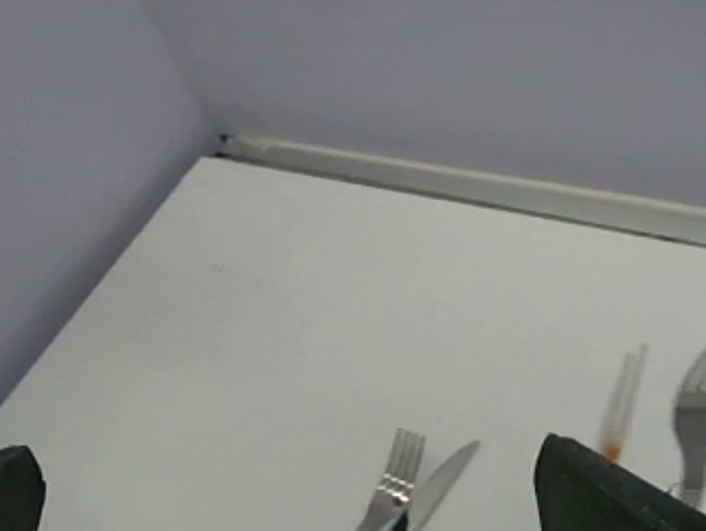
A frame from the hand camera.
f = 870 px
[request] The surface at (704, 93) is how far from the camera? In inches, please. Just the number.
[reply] 24.7
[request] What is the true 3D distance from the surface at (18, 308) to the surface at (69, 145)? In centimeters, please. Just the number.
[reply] 16.8
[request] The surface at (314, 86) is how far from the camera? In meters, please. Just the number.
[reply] 0.855
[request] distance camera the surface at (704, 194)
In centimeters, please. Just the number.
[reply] 69.8
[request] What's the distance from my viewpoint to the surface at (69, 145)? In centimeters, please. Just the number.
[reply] 85.5
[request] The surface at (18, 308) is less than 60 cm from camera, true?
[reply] no
